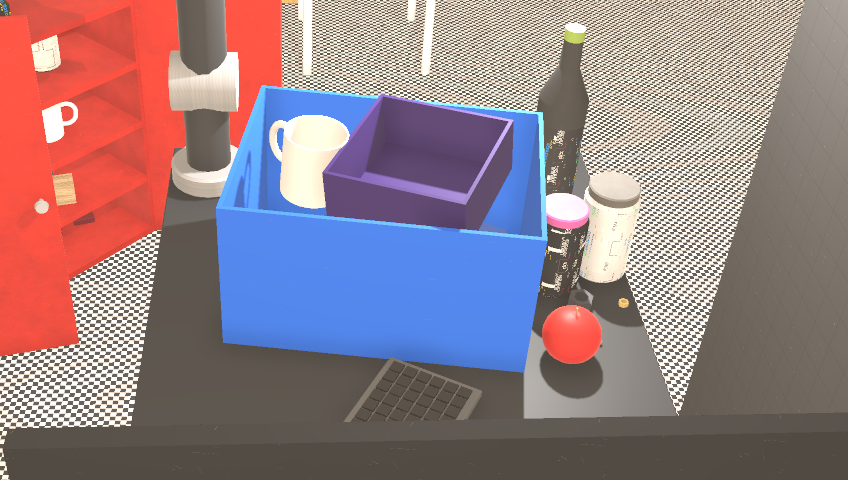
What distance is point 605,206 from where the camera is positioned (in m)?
1.538

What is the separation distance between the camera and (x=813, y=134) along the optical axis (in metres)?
1.744

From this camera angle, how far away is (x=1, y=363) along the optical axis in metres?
2.416

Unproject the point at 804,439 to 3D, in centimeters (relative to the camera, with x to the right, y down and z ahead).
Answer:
(29.7, 15.6, 86.4)

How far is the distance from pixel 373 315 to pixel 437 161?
9.68 inches

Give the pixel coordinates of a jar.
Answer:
(563, 244)

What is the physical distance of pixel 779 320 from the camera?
6.122 feet

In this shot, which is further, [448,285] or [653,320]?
[653,320]

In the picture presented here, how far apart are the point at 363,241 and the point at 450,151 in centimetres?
24.7

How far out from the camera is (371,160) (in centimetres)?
152.4

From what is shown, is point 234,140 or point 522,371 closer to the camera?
point 522,371

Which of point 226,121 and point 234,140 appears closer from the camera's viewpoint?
point 226,121

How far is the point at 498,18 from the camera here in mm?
3931

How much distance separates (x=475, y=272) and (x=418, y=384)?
0.165 metres

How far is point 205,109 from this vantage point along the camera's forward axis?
5.392 feet

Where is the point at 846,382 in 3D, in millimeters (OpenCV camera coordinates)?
(626, 211, 1639)

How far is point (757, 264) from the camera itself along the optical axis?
76.96 inches

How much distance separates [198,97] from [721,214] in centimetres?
185.5

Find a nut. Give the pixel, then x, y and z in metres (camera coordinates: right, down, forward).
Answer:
[581, 298], at (0.225, 0.084, 1.579)
